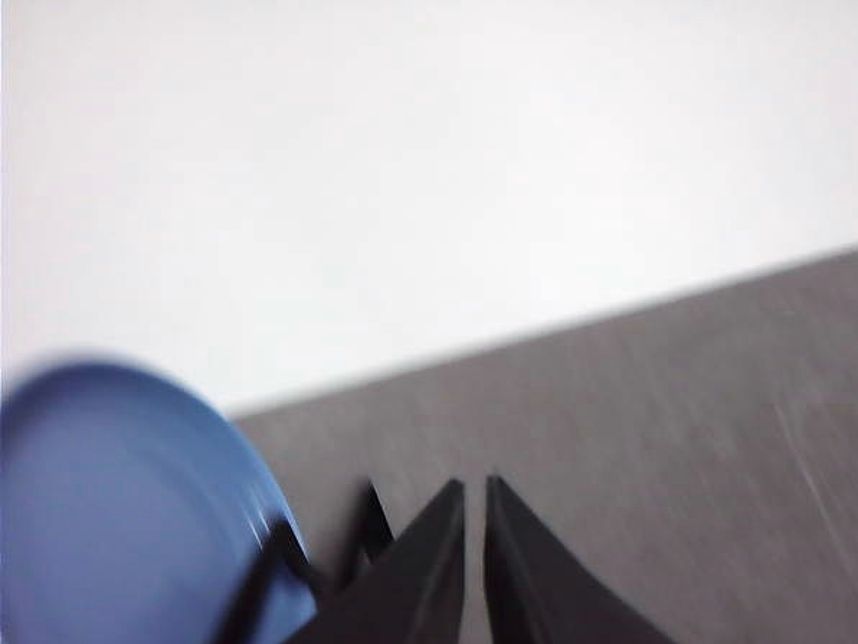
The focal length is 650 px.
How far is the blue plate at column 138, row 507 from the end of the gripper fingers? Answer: It's 249 millimeters.
